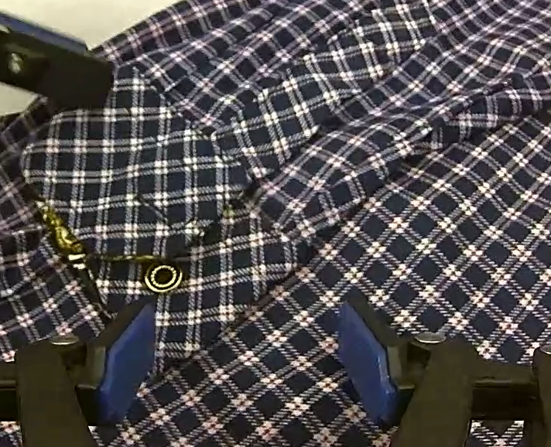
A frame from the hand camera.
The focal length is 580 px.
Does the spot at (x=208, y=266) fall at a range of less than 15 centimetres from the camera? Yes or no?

no

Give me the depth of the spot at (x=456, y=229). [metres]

About 0.196 metres from the camera.

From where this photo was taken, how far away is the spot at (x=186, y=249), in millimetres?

Somewhere near 198 millimetres.

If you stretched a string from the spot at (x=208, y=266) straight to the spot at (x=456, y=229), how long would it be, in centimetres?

Roughly 8.7 centimetres in a straight line.

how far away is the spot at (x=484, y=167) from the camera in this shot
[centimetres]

The spot at (x=484, y=167) sits about 20.7 centimetres away.

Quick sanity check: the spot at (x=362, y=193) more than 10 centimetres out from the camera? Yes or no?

yes

